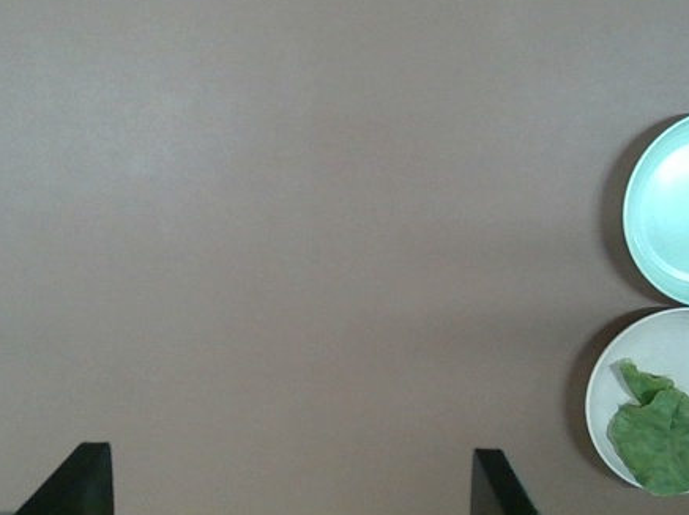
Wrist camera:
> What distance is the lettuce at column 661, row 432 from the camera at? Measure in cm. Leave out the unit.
63.8
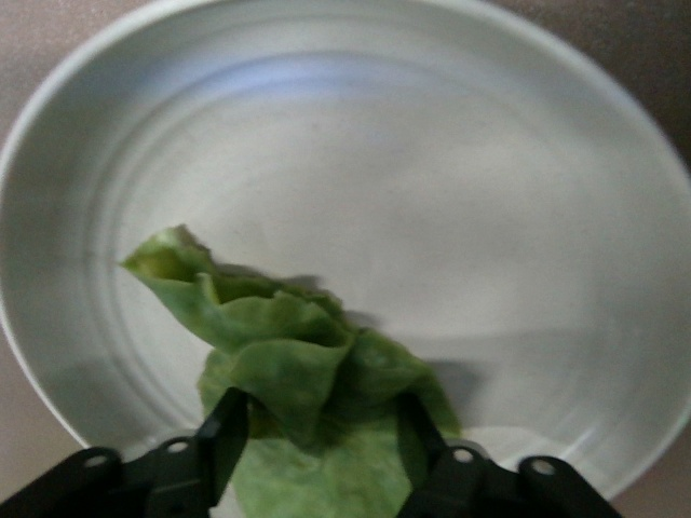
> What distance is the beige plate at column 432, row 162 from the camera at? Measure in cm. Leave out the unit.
10.4
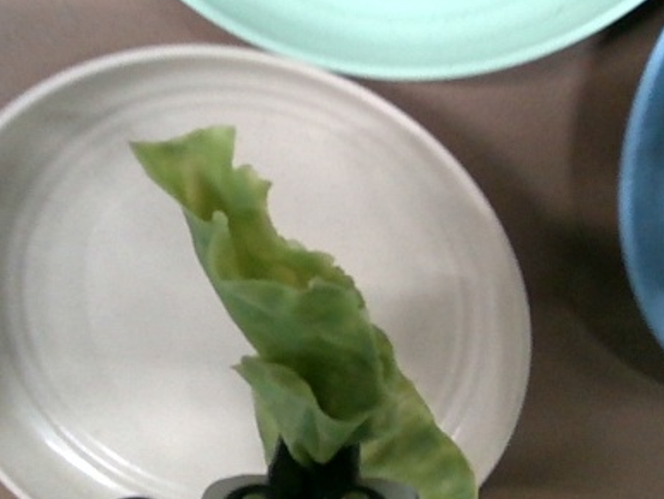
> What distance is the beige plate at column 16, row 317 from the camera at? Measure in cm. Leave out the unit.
23.6
